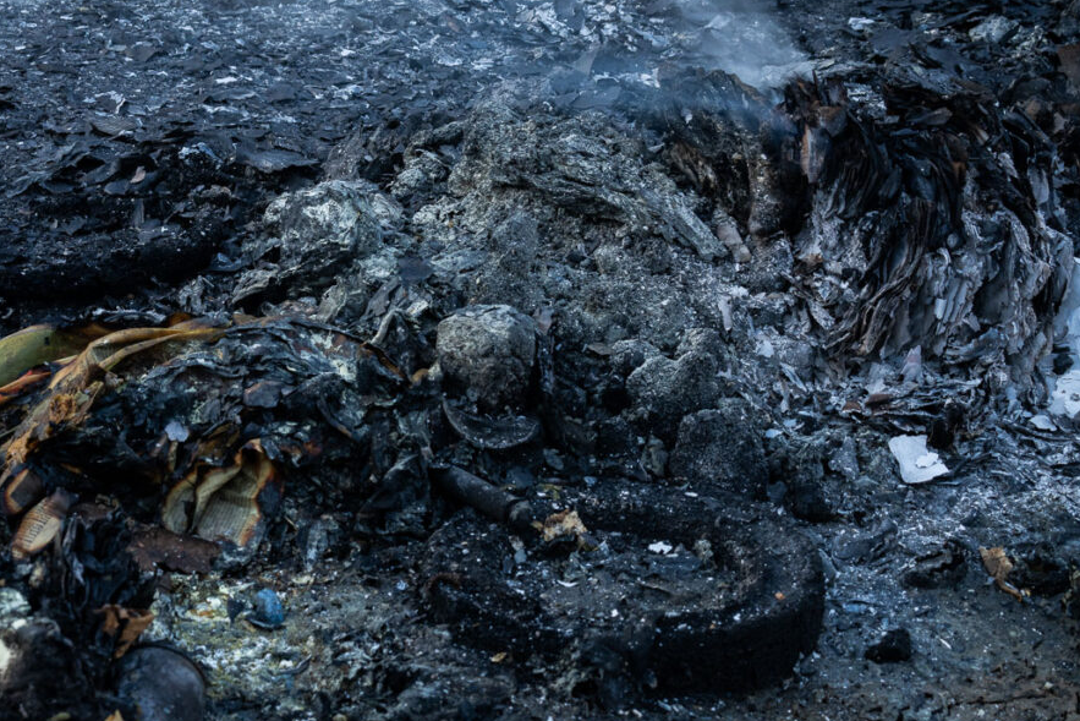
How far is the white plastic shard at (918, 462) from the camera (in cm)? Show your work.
Edges: (905, 435), (925, 482)
Real size ≈ 20.4 cm
Size in pixels = √((925 − 905)² + (482 − 435)²) = 51 px
Focal length ≈ 1080 px
Depth = focal length × real size ÷ size in pixels = 1080 × 20.4 ÷ 51 = 432.0 cm
